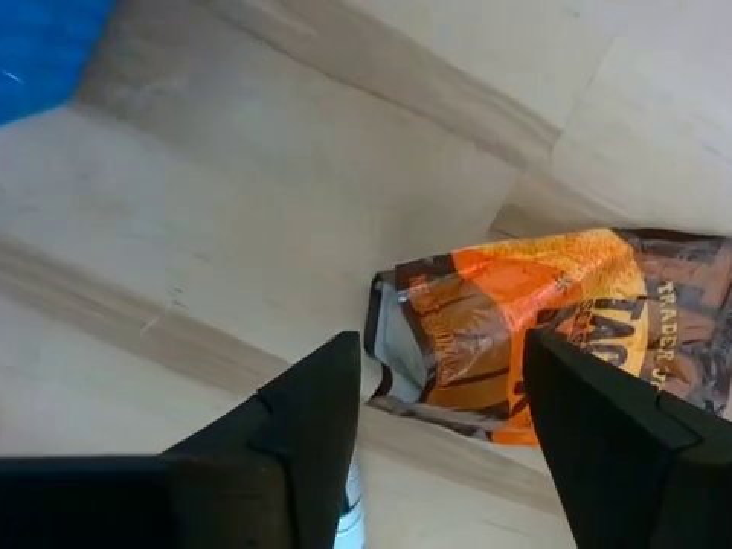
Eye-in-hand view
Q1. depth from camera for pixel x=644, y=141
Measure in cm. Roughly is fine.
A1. 14cm

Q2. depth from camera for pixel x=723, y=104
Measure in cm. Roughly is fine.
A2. 14cm

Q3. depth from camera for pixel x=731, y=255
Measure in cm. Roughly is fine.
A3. 14cm

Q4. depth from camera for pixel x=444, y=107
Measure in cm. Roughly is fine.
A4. 14cm

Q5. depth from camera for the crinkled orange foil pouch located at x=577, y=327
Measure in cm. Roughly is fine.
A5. 13cm

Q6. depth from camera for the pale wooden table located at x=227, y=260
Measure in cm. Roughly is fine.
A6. 15cm

